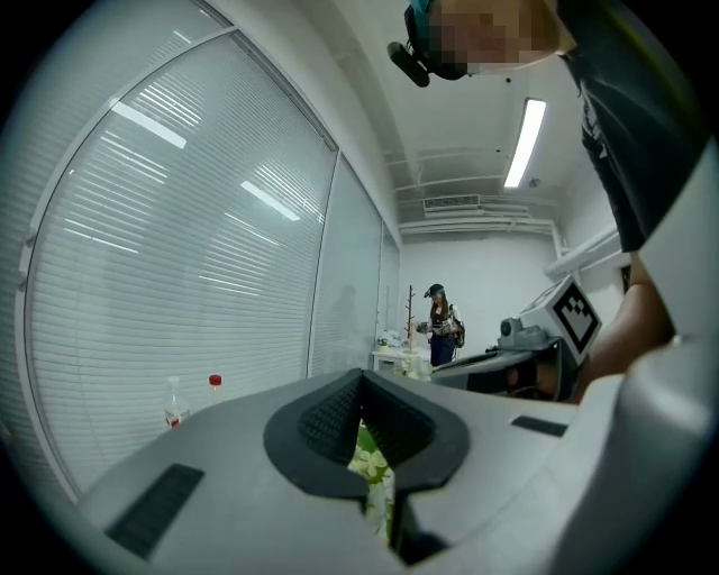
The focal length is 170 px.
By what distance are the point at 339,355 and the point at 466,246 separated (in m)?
2.95

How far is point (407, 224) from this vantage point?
111.66 inches

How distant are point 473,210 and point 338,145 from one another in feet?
7.80

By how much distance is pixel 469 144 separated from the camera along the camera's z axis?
167.4 centimetres

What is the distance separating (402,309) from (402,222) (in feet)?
5.31

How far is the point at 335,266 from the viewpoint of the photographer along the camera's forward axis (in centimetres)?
113.1

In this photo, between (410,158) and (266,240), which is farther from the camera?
(410,158)

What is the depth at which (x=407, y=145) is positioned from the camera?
1.89 m

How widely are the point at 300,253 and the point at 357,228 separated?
2.457ft

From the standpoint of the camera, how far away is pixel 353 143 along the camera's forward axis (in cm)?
134.7

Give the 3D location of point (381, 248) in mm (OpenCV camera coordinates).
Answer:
(282, -471, 2033)

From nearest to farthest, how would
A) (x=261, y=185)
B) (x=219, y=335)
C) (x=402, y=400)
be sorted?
1. (x=402, y=400)
2. (x=219, y=335)
3. (x=261, y=185)

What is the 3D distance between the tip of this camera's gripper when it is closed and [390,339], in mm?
2177

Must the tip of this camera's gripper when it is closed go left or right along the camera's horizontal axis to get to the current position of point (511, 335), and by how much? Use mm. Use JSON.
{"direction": "right", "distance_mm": 163}

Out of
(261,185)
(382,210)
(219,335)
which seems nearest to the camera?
(219,335)

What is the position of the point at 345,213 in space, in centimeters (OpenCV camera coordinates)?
(-10.1, -57.2, 125.7)

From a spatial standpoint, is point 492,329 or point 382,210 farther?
point 492,329

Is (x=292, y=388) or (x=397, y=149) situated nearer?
(x=292, y=388)

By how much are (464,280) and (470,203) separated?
1.27 m

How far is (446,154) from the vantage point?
1.86 m

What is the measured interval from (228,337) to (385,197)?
2419 millimetres

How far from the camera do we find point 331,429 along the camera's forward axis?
0.07m

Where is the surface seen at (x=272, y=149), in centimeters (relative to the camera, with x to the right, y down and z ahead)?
(-41.4, -66.4, 63.2)

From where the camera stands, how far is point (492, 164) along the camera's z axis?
1.83 metres

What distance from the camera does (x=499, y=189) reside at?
87.99 inches

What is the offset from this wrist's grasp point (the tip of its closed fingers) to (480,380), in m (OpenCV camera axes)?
(0.094, 0.025, 0.004)

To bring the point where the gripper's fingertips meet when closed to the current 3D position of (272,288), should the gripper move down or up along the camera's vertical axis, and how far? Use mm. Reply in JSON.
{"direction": "up", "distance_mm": 49}
